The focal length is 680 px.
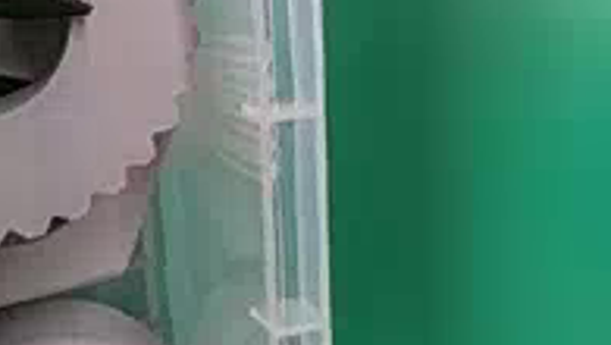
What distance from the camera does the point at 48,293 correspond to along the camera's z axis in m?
0.216

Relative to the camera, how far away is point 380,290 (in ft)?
1.108

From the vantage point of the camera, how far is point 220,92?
15.8 centimetres

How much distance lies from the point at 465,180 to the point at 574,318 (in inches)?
4.71

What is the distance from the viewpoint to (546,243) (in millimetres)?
366

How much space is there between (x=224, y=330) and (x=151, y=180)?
0.189 ft

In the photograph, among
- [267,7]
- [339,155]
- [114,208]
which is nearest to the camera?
[267,7]

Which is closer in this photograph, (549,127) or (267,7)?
(267,7)

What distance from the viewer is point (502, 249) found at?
35.7 cm

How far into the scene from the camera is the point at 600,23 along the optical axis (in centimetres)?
35.7

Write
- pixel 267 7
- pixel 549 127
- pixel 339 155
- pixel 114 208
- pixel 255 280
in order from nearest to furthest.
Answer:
1. pixel 267 7
2. pixel 255 280
3. pixel 114 208
4. pixel 339 155
5. pixel 549 127

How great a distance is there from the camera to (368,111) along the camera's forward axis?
31.9 centimetres

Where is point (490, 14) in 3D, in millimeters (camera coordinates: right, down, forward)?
(93, -79, 334)

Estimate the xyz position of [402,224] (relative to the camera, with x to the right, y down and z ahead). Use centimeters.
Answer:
(4.9, 2.6, 33.6)

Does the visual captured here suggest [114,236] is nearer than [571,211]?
Yes

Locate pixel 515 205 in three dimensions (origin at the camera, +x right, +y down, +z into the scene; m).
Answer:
(0.114, 0.018, 0.356)

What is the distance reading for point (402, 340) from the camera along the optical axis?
13.63 inches

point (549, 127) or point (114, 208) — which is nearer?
point (114, 208)

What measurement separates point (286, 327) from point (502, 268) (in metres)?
0.238

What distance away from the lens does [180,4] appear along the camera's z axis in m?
0.157

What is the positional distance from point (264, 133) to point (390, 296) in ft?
0.712

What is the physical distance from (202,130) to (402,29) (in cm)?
16.9
